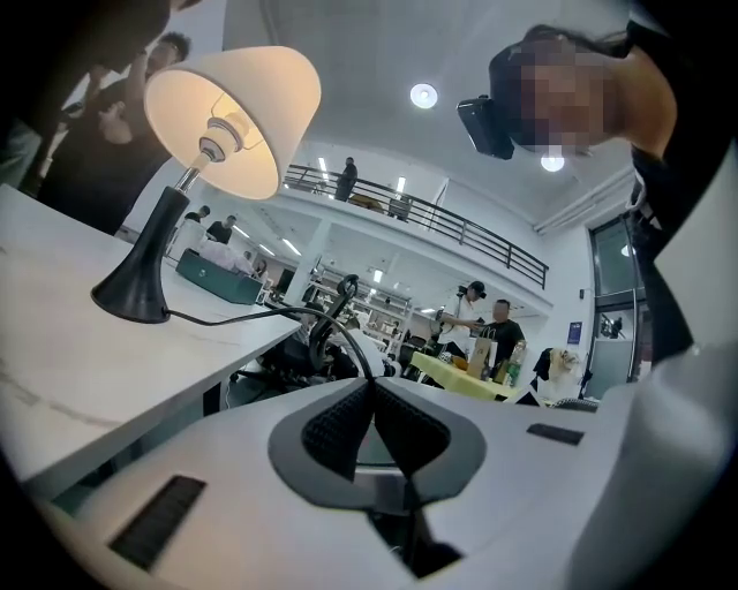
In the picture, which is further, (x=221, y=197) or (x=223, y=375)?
(x=221, y=197)

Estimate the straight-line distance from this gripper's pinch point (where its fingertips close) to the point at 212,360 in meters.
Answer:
0.151

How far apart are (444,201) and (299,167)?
3568mm

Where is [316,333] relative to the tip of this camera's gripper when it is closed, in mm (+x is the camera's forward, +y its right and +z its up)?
(1084, -376, -224)

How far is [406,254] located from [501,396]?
306.0 cm

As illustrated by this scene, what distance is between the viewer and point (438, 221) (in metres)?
3.487

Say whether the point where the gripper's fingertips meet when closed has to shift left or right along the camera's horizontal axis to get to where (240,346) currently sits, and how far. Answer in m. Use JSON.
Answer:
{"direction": "left", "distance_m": 0.167}

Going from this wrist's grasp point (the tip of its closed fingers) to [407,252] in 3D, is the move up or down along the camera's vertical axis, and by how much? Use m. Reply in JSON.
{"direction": "up", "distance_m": 0.869}

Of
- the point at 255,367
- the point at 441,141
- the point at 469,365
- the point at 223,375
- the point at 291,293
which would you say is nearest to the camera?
the point at 223,375

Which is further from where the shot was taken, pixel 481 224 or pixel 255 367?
pixel 481 224

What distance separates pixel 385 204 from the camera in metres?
3.543

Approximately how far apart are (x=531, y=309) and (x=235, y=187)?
5054mm

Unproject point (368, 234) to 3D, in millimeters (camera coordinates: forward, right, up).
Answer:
(3108, 1, 1114)

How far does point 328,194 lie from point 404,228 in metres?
2.010

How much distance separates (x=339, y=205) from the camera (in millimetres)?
3086

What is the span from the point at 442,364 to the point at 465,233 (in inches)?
129.51

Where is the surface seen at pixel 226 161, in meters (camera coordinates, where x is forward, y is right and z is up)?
(0.168, -0.199, 0.187)

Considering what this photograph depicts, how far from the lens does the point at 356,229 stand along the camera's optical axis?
10.244 ft

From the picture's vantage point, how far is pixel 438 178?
13.534 feet

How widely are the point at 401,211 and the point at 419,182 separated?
2.063 metres

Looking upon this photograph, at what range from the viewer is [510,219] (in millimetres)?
3647

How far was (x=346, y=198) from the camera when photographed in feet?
11.349

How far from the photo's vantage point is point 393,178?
4.798 meters

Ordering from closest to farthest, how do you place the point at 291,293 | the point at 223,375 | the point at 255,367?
the point at 223,375, the point at 255,367, the point at 291,293

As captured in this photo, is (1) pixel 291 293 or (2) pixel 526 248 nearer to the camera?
(1) pixel 291 293

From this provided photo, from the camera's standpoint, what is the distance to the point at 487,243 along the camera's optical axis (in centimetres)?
341.8

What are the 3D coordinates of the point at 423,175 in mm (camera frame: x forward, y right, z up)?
(4282, 1579, 3404)
